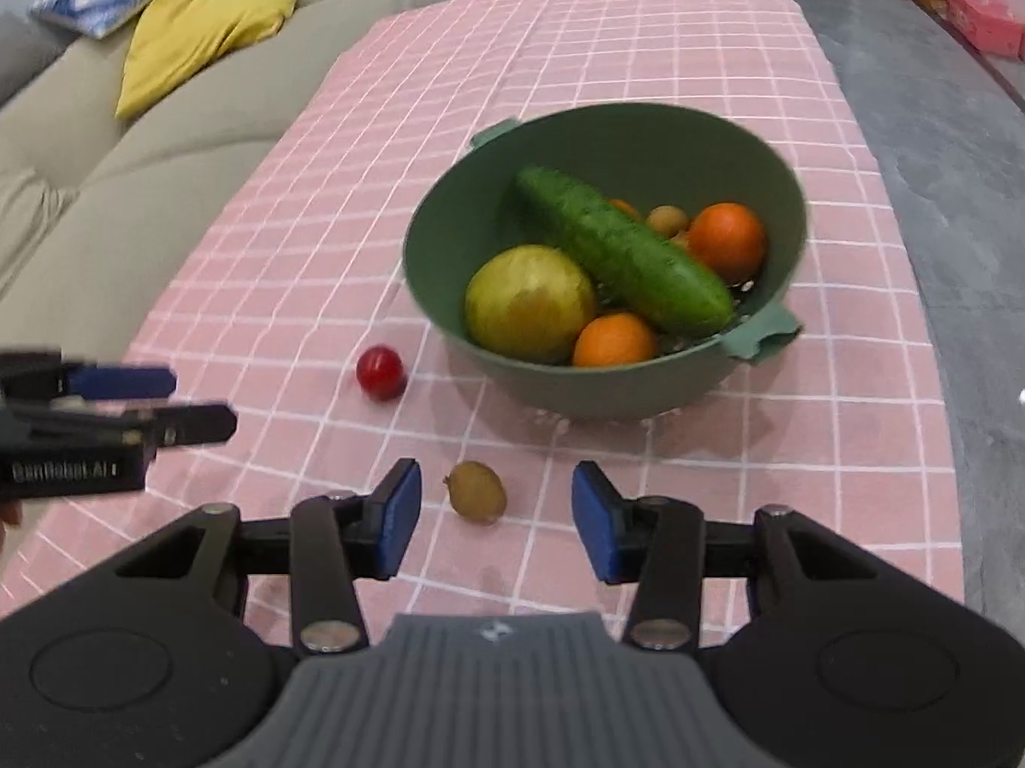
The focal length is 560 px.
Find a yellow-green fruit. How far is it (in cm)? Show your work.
Pixel: (528, 303)
Opposite edges: (477, 271), (577, 335)
Apparent span = sqrt((577 - 477)**2 + (335 - 271)**2) = 119 px
Physical span ~ 6.0 cm
Depth = focal length * physical span / apparent span = 560 * 6.0 / 119 = 28.2 cm
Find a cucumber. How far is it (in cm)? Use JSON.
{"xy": [662, 283], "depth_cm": 23.6}
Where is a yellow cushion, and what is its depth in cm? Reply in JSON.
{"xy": [186, 32], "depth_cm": 101.3}
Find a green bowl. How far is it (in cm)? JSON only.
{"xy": [649, 154], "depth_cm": 31.6}
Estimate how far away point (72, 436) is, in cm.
14.2
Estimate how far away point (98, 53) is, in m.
0.969
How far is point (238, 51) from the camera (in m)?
1.003
